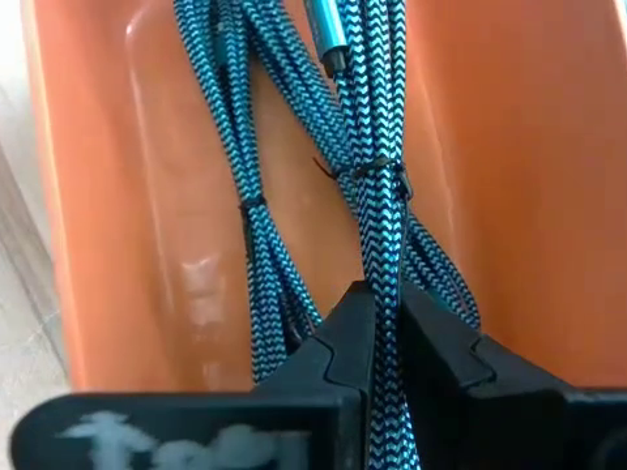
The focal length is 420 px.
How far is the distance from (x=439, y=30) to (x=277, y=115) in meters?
0.070

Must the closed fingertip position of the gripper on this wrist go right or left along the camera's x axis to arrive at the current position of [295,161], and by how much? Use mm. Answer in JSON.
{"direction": "left", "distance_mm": 27}

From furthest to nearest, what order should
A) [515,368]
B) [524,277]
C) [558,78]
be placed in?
1. [524,277]
2. [558,78]
3. [515,368]

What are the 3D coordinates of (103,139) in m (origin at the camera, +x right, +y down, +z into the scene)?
(-0.061, -0.028, 0.130)

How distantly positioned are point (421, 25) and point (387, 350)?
0.434 feet

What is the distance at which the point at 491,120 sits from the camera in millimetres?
144

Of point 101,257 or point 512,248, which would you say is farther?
point 512,248

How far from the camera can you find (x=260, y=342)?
0.138 metres

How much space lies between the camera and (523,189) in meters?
0.135

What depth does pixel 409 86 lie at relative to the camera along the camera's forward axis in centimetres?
16.7

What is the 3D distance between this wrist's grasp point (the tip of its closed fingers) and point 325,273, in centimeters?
5.0

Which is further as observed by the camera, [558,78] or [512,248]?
[512,248]

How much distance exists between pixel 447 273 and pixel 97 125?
11.7cm

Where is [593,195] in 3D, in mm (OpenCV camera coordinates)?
(78, -11, 112)

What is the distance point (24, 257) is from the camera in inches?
5.83

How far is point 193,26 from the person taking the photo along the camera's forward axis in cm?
14.7

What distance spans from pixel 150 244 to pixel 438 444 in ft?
0.364

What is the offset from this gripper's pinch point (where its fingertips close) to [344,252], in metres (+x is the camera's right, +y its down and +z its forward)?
(-0.009, -0.011, 0.049)

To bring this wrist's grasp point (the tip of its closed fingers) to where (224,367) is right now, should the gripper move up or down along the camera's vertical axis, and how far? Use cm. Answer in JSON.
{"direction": "down", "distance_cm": 2.8}

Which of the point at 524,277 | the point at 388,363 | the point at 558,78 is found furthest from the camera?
the point at 524,277

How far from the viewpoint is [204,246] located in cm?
15.4

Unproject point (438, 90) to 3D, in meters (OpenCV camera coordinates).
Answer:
(0.050, -0.058, 0.165)

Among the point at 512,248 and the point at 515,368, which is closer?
the point at 515,368

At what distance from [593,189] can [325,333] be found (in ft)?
0.290

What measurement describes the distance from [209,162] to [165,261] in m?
0.038

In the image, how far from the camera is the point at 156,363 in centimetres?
13.5

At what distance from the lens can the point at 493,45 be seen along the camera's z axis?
5.40 inches
